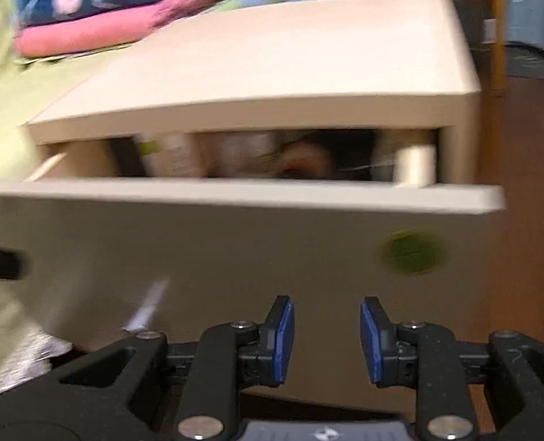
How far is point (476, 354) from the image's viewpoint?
0.08 meters

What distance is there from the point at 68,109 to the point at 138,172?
0.324 ft

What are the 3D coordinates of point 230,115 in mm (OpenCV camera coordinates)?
(-30, -73, 290)

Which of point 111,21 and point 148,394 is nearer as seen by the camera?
point 148,394

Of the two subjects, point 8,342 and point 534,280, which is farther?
point 534,280

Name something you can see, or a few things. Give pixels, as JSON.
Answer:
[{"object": "green sticker", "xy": [412, 253]}]

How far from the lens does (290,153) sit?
36.0 centimetres

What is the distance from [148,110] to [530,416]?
314 millimetres

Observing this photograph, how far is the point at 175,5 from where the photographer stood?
0.86 metres

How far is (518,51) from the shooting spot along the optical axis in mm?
1397

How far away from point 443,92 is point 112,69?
1.186 feet

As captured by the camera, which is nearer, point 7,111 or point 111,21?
point 7,111

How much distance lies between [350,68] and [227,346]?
0.26 metres

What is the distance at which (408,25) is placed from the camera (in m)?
0.36

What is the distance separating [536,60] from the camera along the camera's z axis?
1.33 meters

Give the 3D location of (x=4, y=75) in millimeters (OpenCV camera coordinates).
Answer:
(-737, -373, 937)

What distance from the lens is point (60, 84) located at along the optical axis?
0.68 metres

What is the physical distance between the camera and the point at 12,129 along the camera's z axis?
1.800ft
